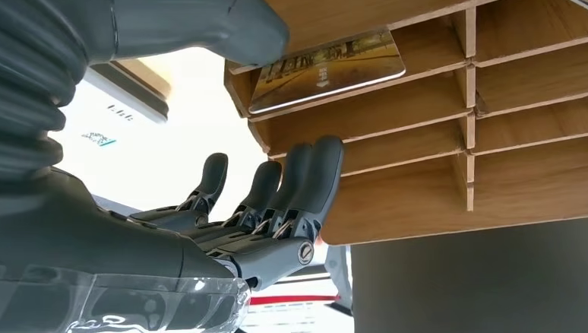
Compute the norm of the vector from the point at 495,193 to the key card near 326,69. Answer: 15.5 cm.
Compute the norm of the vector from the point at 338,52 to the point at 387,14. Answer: 2.5 cm.
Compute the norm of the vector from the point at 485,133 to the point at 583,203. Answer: 8.1 cm.
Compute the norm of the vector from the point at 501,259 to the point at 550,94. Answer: 15.3 cm.
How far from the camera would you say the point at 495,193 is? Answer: 21.2 cm.
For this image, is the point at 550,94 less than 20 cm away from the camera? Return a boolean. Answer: True
